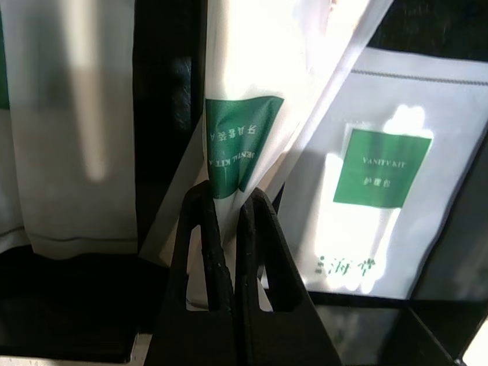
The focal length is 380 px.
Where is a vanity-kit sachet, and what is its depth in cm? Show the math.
Location: (378, 173)
Endpoints: (323, 290), (433, 56)
Size in the image = √((433 − 323)² + (290 − 56)²) = 259 px
Physical size ≈ 9.5 cm
Distance = focal length × physical size / size in the image = 380 × 9.5 / 259 = 13.9 cm
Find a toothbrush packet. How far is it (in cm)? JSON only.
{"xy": [242, 140], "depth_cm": 11.9}
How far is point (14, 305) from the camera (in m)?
0.144
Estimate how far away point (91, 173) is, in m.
0.133
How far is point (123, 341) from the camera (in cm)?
13.4
